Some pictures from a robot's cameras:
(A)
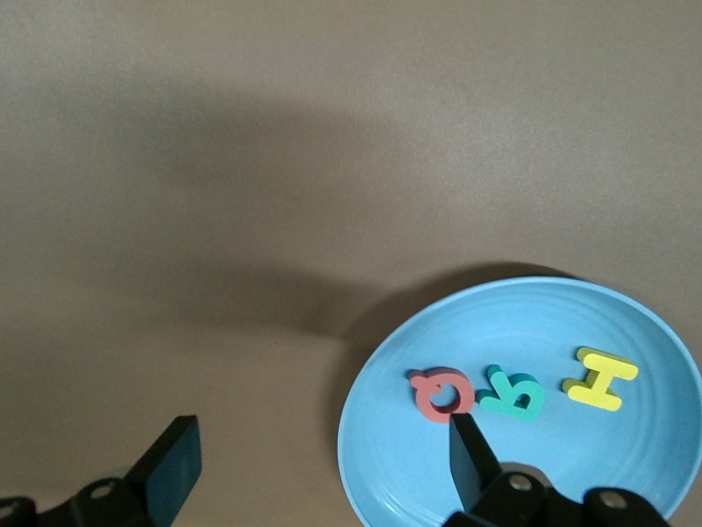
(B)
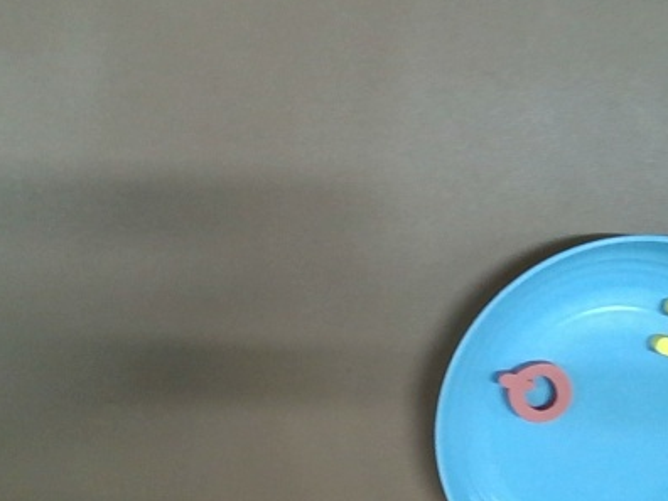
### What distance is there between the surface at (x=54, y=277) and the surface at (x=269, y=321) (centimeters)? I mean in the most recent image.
around 11.4 cm

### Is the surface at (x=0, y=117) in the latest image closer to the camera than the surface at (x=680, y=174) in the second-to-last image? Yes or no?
no

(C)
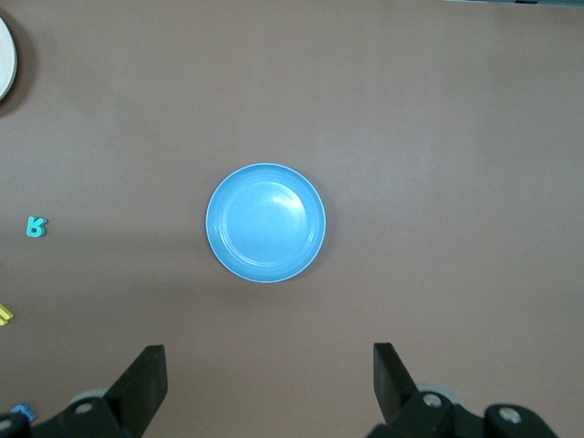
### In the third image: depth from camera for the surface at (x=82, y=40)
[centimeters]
around 59.4 cm

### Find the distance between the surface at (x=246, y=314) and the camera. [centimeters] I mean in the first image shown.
around 23.7 cm

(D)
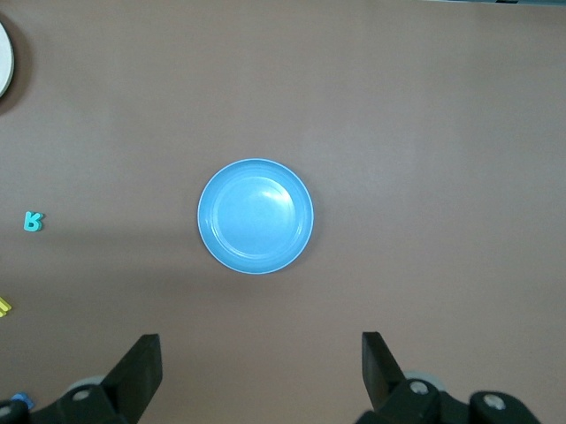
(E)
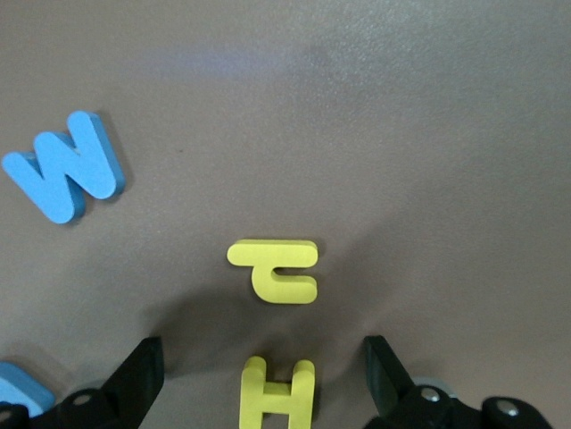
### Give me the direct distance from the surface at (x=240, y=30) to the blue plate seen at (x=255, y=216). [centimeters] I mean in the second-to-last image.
around 32.5 cm

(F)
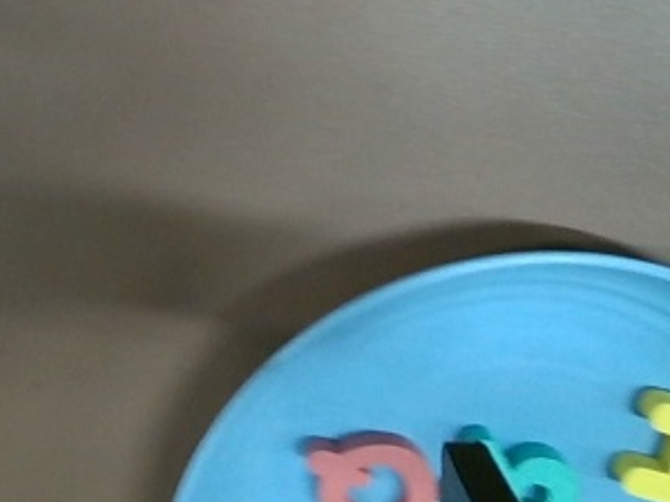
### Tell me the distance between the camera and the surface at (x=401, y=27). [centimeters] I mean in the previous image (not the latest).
around 12.2 cm

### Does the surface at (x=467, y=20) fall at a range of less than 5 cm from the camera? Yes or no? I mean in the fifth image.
no

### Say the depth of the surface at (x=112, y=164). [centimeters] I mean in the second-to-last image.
around 12.8 cm

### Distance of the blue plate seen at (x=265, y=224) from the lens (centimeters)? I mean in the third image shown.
around 59.9 cm

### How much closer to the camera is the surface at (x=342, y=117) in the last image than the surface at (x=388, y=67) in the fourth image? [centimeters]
36.1 cm

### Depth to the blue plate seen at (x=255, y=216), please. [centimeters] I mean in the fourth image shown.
around 60.0 cm

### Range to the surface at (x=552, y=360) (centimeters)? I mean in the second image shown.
around 33.4 cm

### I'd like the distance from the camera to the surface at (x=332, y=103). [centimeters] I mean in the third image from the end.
around 59.4 cm

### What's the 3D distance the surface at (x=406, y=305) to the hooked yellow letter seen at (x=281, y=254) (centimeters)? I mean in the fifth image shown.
around 5.6 cm

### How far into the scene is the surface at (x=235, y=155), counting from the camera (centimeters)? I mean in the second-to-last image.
around 13.2 cm

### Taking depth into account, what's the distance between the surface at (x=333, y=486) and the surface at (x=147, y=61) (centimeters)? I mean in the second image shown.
around 24.1 cm

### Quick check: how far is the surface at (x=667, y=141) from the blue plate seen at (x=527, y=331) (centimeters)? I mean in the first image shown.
around 11.7 cm

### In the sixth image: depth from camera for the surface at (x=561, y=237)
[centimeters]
around 24.4 cm

